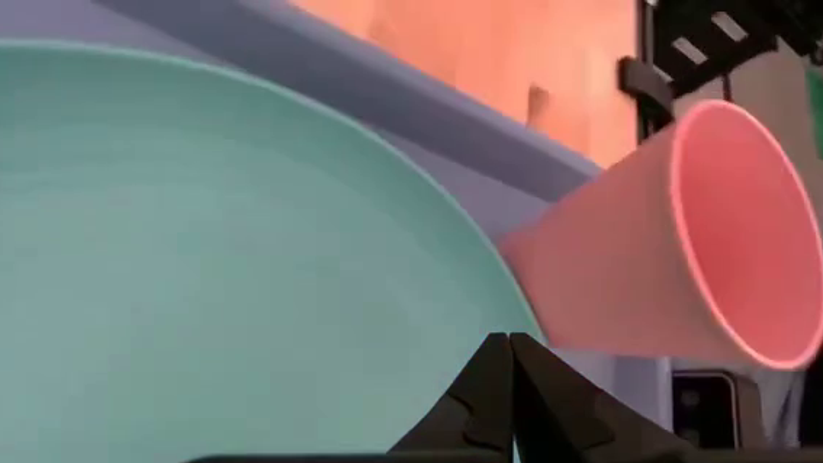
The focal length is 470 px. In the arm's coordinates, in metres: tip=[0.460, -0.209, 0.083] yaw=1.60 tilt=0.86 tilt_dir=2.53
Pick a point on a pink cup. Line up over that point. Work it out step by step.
Pink cup: at (669, 266)
Spot straight below the gripper: (371, 370)
Error right in the picture ~ 0.042 m
Error up in the picture ~ 0.022 m
Picture right, in the arm's axes = (cos(yaw), sin(yaw)) = (cos(1.60), sin(1.60)) = (-0.029, 1.000)
Picture up, in the arm's axes = (-sin(yaw), cos(yaw)) = (-1.000, -0.029)
Move = error right * picture right + error up * picture up = 0.042 * (-0.029, 1.000) + 0.022 * (-1.000, -0.029) = (-0.023, 0.041) m
Goal = tip + move = (0.460, -0.209) + (-0.023, 0.041) = (0.437, -0.168) m
Distance to move = sqrt((-0.023)**2 + 0.041**2) = 0.047 m
Lined up before moving (within 0.02 m)? 0.047 >= 0.02, so no
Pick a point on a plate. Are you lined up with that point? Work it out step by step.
Plate: at (254, 289)
Spot straight below the gripper: (371, 370)
Error right in the picture ~ -0.041 m
Error up in the picture ~ 0.024 m
Picture right, in the arm's axes = (cos(yaw), sin(yaw)) = (cos(1.60), sin(1.60)) = (-0.029, 1.000)
Picture up, in the arm's axes = (-sin(yaw), cos(yaw)) = (-1.000, -0.029)
Move = error right * picture right + error up * picture up = -0.041 * (-0.029, 1.000) + 0.024 * (-1.000, -0.029) = (-0.023, -0.042) m
Goal = tip + move = (0.460, -0.209) + (-0.023, -0.042) = (0.437, -0.251) m
Distance to move = sqrt((-0.023)**2 + (-0.042)**2) = 0.048 m
Lined up (within 0.02 m)? 0.048 >= 0.02, so no
